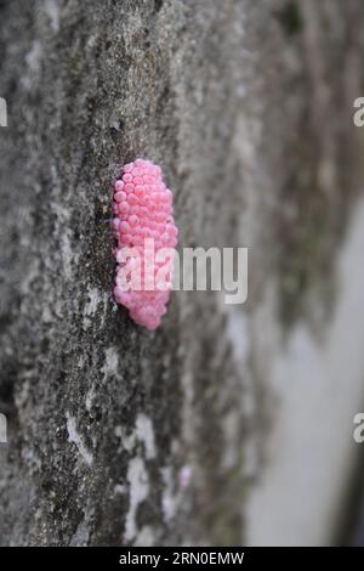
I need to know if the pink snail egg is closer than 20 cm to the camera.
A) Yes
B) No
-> B
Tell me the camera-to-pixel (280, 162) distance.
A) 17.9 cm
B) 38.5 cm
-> B
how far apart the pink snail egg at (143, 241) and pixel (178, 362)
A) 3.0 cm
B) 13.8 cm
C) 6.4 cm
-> C
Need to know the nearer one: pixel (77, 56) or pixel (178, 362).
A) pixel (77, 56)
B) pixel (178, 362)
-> A
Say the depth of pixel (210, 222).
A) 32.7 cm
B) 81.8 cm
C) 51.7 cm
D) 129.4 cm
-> A
